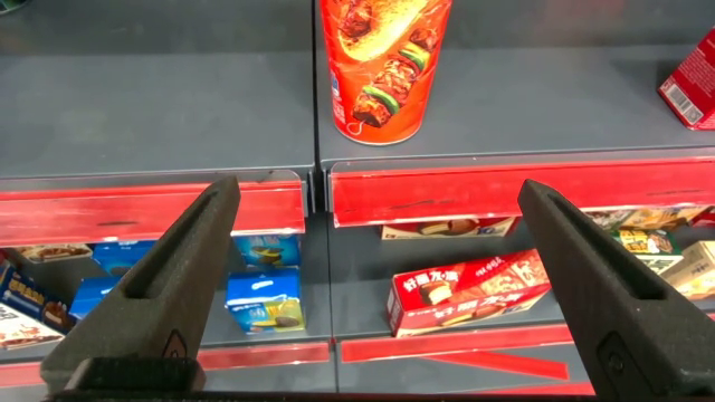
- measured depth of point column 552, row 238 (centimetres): 10.4
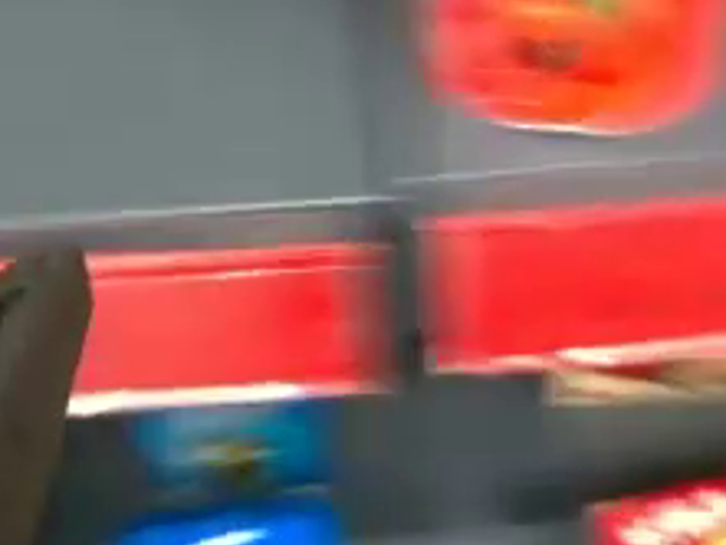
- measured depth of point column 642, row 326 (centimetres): 24.1
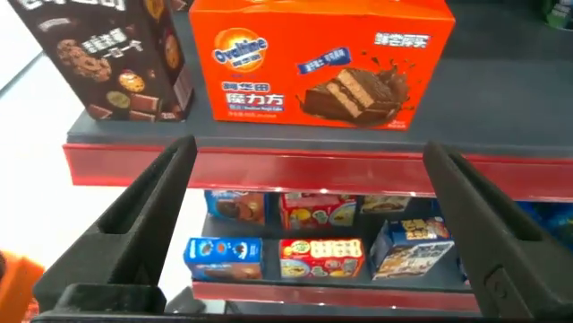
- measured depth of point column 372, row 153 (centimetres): 24.6
